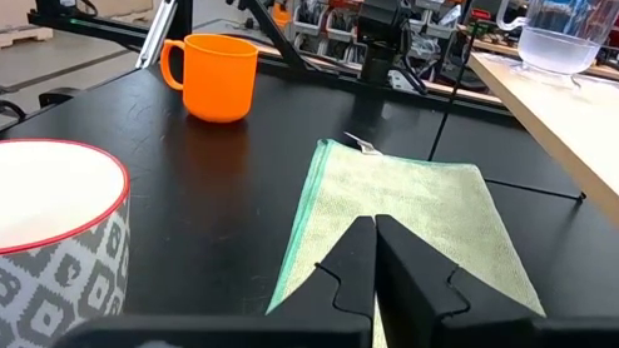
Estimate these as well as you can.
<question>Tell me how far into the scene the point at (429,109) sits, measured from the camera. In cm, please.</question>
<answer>approximately 68.8 cm</answer>
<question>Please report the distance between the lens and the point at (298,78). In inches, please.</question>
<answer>approximately 28.3 in</answer>
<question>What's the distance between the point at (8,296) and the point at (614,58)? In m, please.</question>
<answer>approximately 3.104 m</answer>
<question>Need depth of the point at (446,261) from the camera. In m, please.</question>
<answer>approximately 0.075 m</answer>
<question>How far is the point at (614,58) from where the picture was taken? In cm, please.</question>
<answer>approximately 238.8 cm</answer>
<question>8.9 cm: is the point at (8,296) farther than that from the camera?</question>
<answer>yes</answer>
